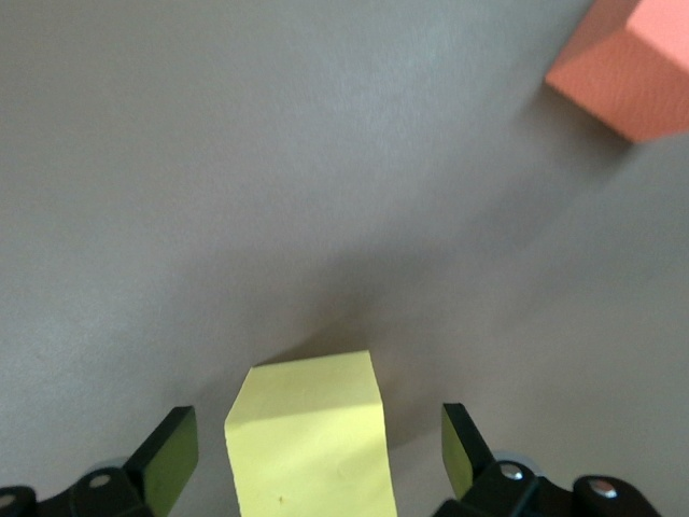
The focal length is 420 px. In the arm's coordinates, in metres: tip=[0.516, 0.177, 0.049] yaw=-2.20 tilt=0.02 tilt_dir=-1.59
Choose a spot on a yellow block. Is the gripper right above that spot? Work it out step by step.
Yellow block: pixel (310, 439)
Spot straight below the gripper: (320, 400)
Error right in the image ≈ -0.004 m
Error up in the image ≈ -0.013 m
Image right, in the arm's axes = (cos(yaw), sin(yaw)) = (cos(-2.20), sin(-2.20)) = (-0.589, -0.808)
Image up, in the arm's axes = (-sin(yaw), cos(yaw)) = (0.808, -0.589)
Move = error right * image right + error up * image up = -0.004 * (-0.589, -0.808) + (-0.013) * (0.808, -0.589) = (-0.008, 0.011) m
New position = tip + move = (0.516, 0.177) + (-0.008, 0.011) = (0.508, 0.188) m
Distance to move = sqrt((-0.008)^2 + 0.011^2) = 0.014 m
Lined up (within 0.02 m)? 0.014 < 0.02, so yes
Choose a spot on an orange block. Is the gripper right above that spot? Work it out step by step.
Orange block: pixel (631, 70)
Spot straight below the gripper: (320, 400)
Error right in the image ≈ 0.130 m
Error up in the image ≈ 0.134 m
Image right, in the arm's axes = (cos(yaw), sin(yaw)) = (cos(-2.20), sin(-2.20)) = (-0.589, -0.808)
Image up, in the arm's axes = (-sin(yaw), cos(yaw)) = (0.808, -0.589)
Move = error right * image right + error up * image up = 0.130 * (-0.589, -0.808) + 0.134 * (0.808, -0.589) = (0.032, -0.184) m
New position = tip + move = (0.516, 0.177) + (0.032, -0.184) = (0.548, -0.007) m
Distance to move = sqrt(0.032^2 + (-0.184)^2) = 0.187 m
Lined up (within 0.02 m)? 0.187 >= 0.02, so no
